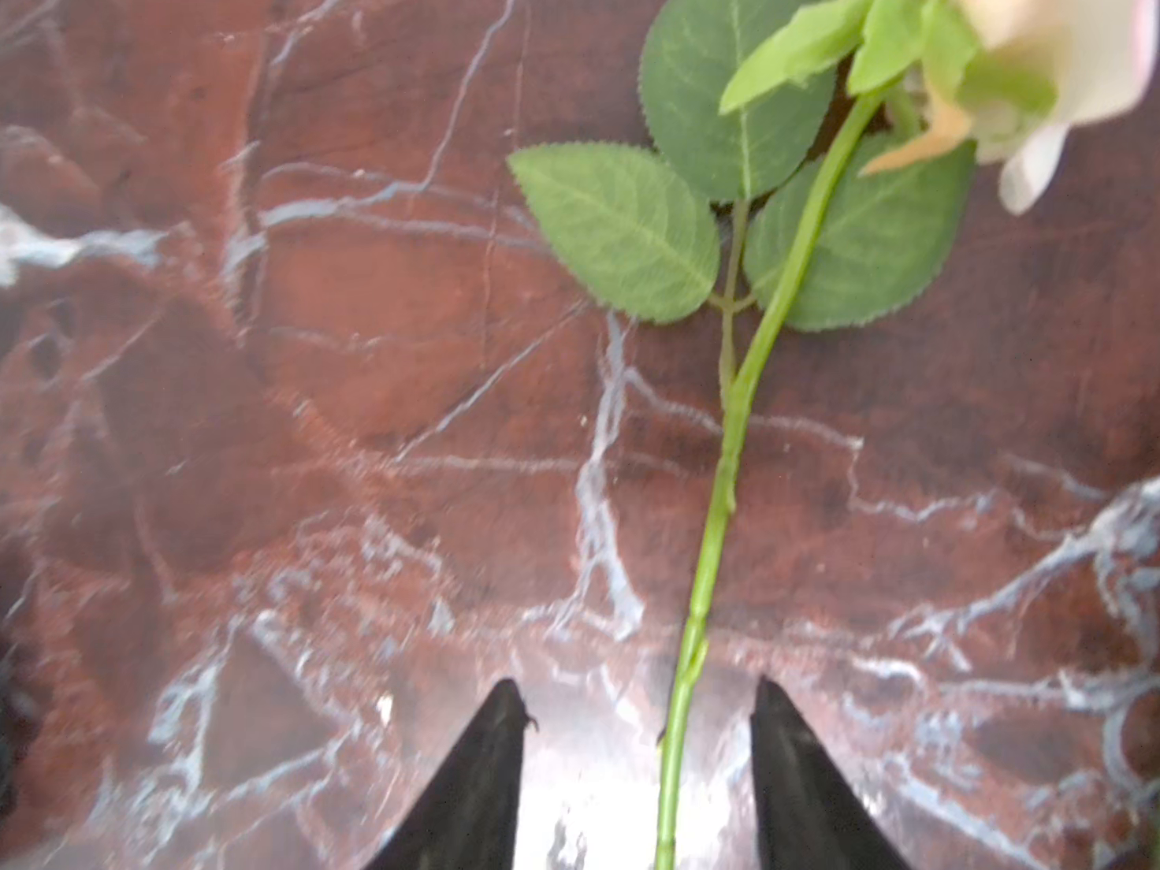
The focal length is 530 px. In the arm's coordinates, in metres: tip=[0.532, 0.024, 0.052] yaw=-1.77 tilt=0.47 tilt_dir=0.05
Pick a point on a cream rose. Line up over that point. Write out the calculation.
Cream rose: at (1039, 23)
Where the gripper would land: (655, 613)
Error right in the image ≈ 0.067 m
Error up in the image ≈ 0.111 m
Image right, in the arm's axes = (cos(yaw), sin(yaw)) = (cos(-1.77), sin(-1.77)) = (-0.198, -0.980)
Image up, in the arm's axes = (-sin(yaw), cos(yaw)) = (0.980, -0.198)
Move = error right × image right + error up × image up = 0.067 × (-0.198, -0.980) + 0.111 × (0.980, -0.198) = (0.096, -0.088) m
Goal = tip + move = (0.532, 0.024) + (0.096, -0.088) = (0.628, -0.064) m
Length of the move = √(0.096² + (-0.088)²) = 0.130 m
Lined up to begin with (within 0.02 m)? 0.130 ≥ 0.02, so no
